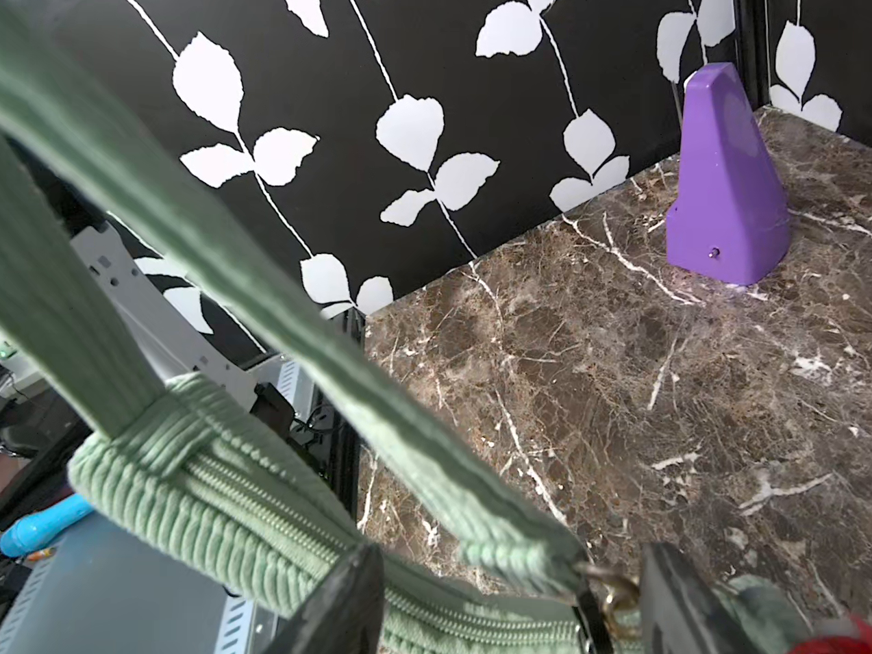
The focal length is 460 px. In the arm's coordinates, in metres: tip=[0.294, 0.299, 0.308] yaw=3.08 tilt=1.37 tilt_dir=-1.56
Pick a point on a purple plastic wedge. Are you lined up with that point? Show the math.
Purple plastic wedge: pixel (725, 188)
Spot straight below the gripper: below the picture
Offset right in the picture ≈ 0.159 m
Offset up in the picture ≈ 0.361 m
Picture right, in the arm's axes = (cos(yaw), sin(yaw)) = (cos(3.08), sin(3.08)) = (-0.998, 0.062)
Picture up, in the arm's axes = (-sin(yaw), cos(yaw)) = (-0.062, -0.998)
Move = offset right × picture right + offset up × picture up = 0.159 × (-0.998, 0.062) + 0.361 × (-0.062, -0.998) = (-0.181, -0.350) m
New position = tip + move = (0.294, 0.299) + (-0.181, -0.350) = (0.113, -0.051) m
Length of the move = √((-0.181)² + (-0.350)²) = 0.394 m
Lined up (within 0.02 m)? 0.394 ≥ 0.02, so no
